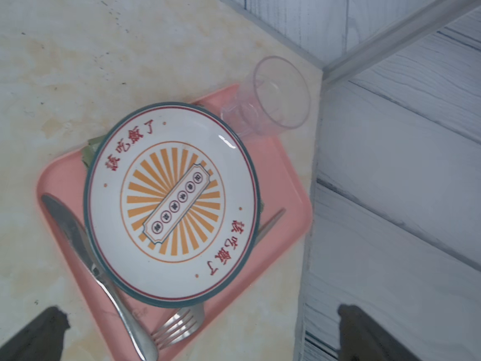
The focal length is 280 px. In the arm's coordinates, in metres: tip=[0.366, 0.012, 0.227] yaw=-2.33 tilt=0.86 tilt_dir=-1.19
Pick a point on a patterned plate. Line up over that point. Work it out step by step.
Patterned plate: at (172, 187)
Spot straight below the gripper: (114, 266)
Gap right in the picture ~ 0.056 m
Gap up in the picture ~ 0.075 m
Picture right, in the arm's axes = (cos(yaw), sin(yaw)) = (cos(-2.33), sin(-2.33)) = (-0.688, -0.725)
Picture up, in the arm's axes = (-sin(yaw), cos(yaw)) = (0.725, -0.688)
Move = gap right * picture right + gap up * picture up = 0.056 * (-0.688, -0.725) + 0.075 * (0.725, -0.688) = (0.016, -0.092) m
Goal = tip + move = (0.366, 0.012) + (0.016, -0.092) = (0.382, -0.080) m
Length of the move = sqrt(0.016**2 + (-0.092)**2) = 0.093 m
Already lined up (within 0.02 m)? 0.093 >= 0.02, so no
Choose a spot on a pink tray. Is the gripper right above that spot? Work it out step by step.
Pink tray: at (61, 180)
Spot straight below the gripper: (114, 266)
Gap right in the picture ~ -0.056 m
Gap up in the picture ~ 0.074 m
Picture right, in the arm's axes = (cos(yaw), sin(yaw)) = (cos(-2.33), sin(-2.33)) = (-0.688, -0.725)
Picture up, in the arm's axes = (-sin(yaw), cos(yaw)) = (0.725, -0.688)
Move = gap right * picture right + gap up * picture up = -0.056 * (-0.688, -0.725) + 0.074 * (0.725, -0.688) = (0.092, -0.010) m
Goal = tip + move = (0.366, 0.012) + (0.092, -0.010) = (0.458, 0.002) m
Length of the move = sqrt(0.092**2 + (-0.010)**2) = 0.093 m
Lined up (within 0.02 m)? 0.093 >= 0.02, so no
